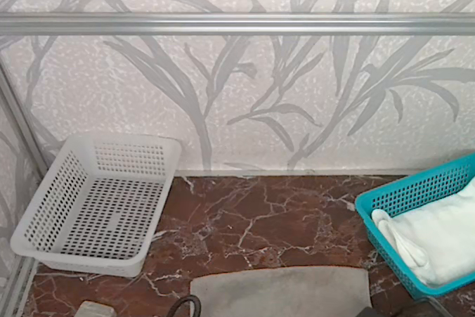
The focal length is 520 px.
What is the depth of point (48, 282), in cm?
106.0
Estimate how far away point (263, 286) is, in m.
1.031
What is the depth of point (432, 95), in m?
1.131
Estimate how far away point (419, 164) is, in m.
1.289
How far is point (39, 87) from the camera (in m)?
1.099
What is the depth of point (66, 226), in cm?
114.0
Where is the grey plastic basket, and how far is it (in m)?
(103, 196), 1.204 m
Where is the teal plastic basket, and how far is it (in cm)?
(428, 185), 112.9 cm
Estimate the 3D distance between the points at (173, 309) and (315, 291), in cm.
32.1
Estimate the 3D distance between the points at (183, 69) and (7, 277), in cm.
58.8
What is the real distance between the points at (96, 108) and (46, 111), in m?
0.112
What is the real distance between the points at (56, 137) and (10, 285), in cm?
34.9
